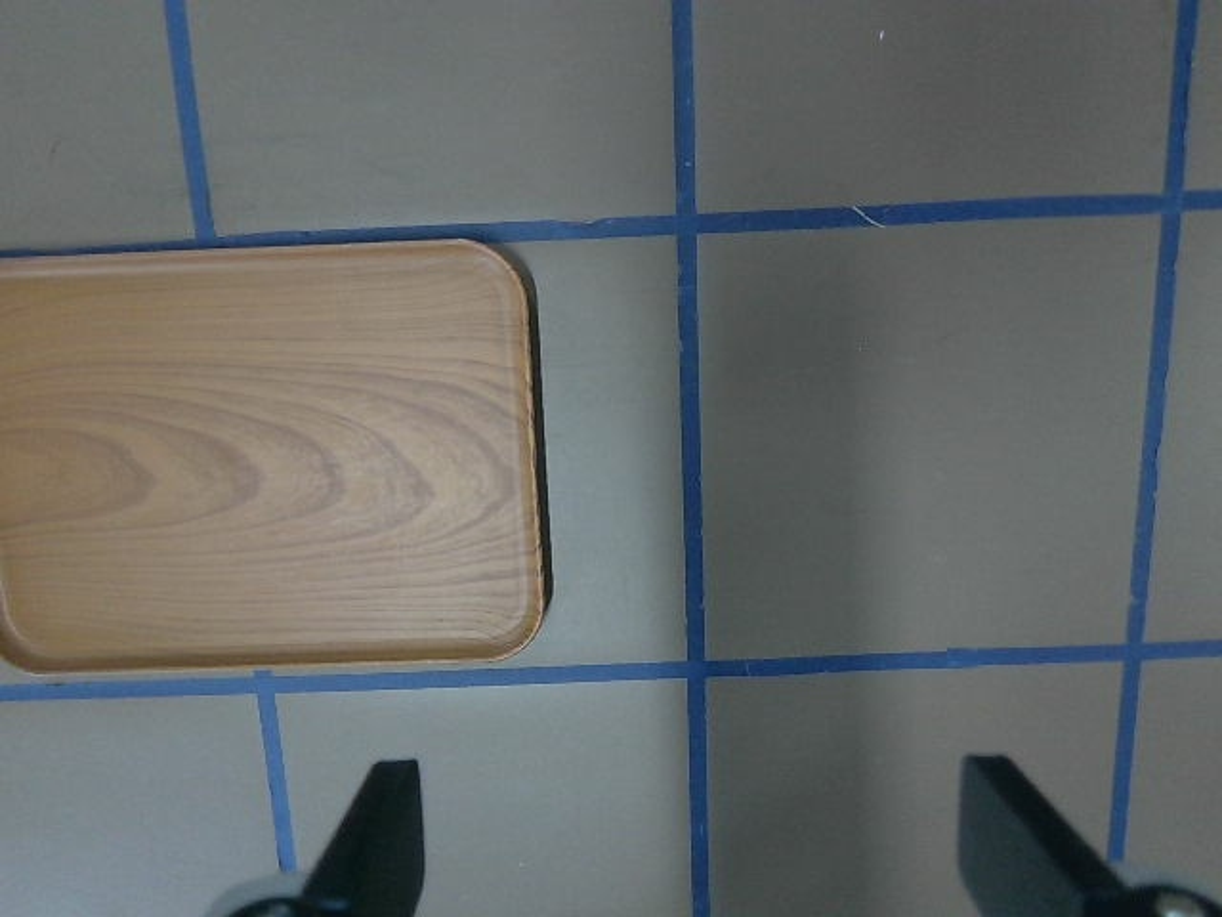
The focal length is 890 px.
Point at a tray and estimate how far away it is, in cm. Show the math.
Position in the image: (270, 447)
Edges: (261, 248), (273, 661)
Apparent size = √((273 - 261)² + (661 - 248)²) = 413 px
Real size ≈ 22.4 cm
Distance = focal length × real size / apparent size = 890 × 22.4 / 413 = 48.3 cm
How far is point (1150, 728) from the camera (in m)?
0.501
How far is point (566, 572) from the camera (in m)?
0.484
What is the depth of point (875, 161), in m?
0.438
